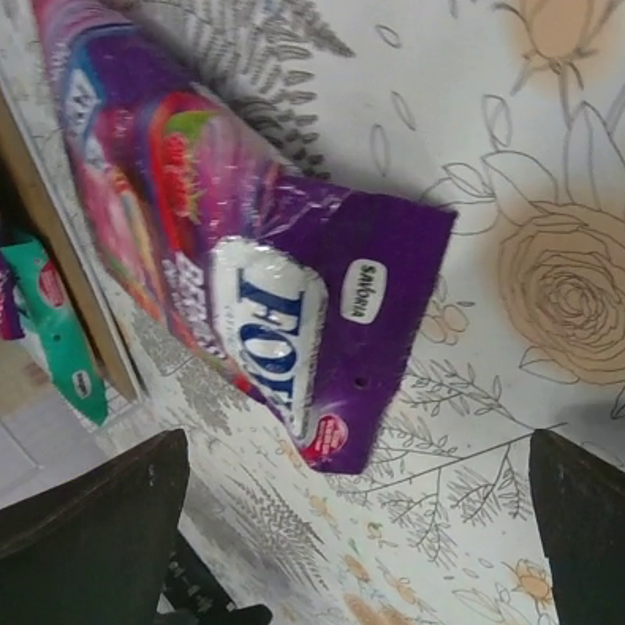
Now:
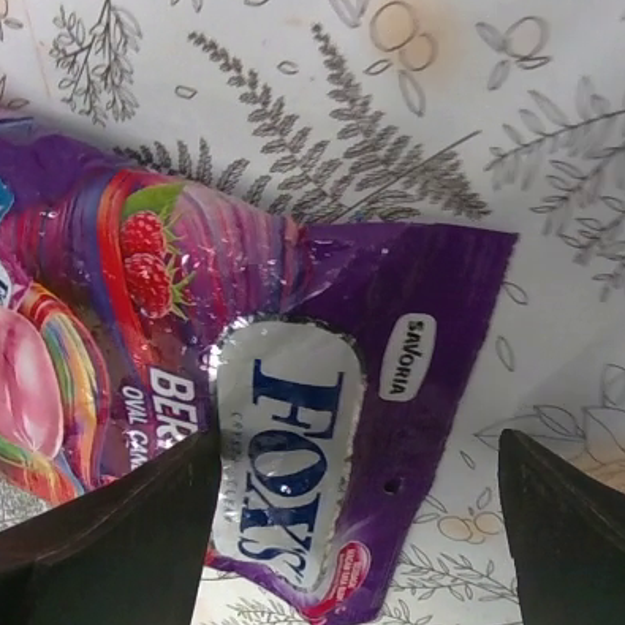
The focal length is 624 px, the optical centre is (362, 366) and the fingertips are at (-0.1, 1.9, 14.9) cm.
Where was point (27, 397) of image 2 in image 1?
[121, 241]
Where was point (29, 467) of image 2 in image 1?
[132, 286]
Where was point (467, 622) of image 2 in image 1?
[475, 442]
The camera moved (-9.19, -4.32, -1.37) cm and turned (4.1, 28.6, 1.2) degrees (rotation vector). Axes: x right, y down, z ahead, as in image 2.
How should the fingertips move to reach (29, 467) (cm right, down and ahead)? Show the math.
In image 1: (132, 286)
Lens distortion: small
With the camera's turn undone = (132, 286) rotated by (-4.1, -28.6, -1.2) degrees = (-349, 319)
Shift in x = -349 - 29 = -378 px
Pixels from centre = -349 - 362 = -711 px
Depth = (focal length · move right - pixels from centre · move ahead) / shift = (624 · (-9.19) - (-711) · (-1.37)) / (-378) = (-5734.56 - 974.07) / (-378) = -6708.63 / (-378) = 17.7 cm
Right of the camera ≈ -9.6 cm
Down from the camera ≈ 2.9 cm
Offset = (right, down, depth) - fingertips = (-9.6, 2.9, 17.7) - (-0.1, 1.9, 14.9) = (-9.5, 1.0, 2.8) cm
Would closing now pinch that exact spot? no
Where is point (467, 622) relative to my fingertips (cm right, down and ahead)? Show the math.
In image 1: (475, 442)
Lens distortion: small
With the camera's turn undone = (475, 442) rotated by (-4.1, -28.6, -1.2) degrees = (157, 493)
Shift in x = 157 - 467 = -310 px
Pixels from centre = 157 - 362 = -205 px
Depth = (focal length · move right - pixels from centre · move ahead) / shift = (624 · (-9.19) - (-205) · (-1.37)) / (-310) = (-5734.56 - 280.85) / (-310) = -6015.41 / (-310) = 19.4 cm
Right of the camera = (x - centre x) · depth / focal length = (467 - 362) · 19.4 / 624 = 3.3 cm
Down from the camera = (y - centre y) · depth / focal length = (622 - 366) · 19.4 / 624 = 8.0 cm
Offset = (right, down, depth) - fingertips = (3.3, 8.0, 19.4) - (-0.1, 1.9, 14.9) = (3.4, 6.1, 4.5) cm
Would closing now pinch that exact spot? no
